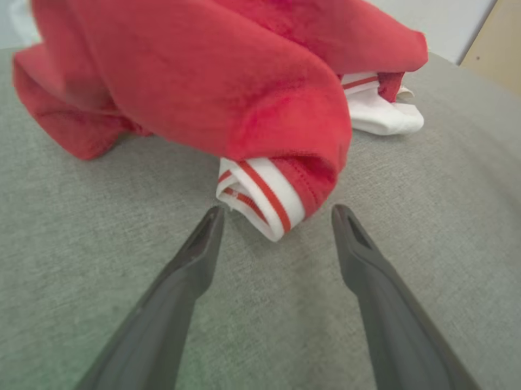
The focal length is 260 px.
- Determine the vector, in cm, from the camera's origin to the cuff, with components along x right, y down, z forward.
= (-0.7, -0.6, 10.2)
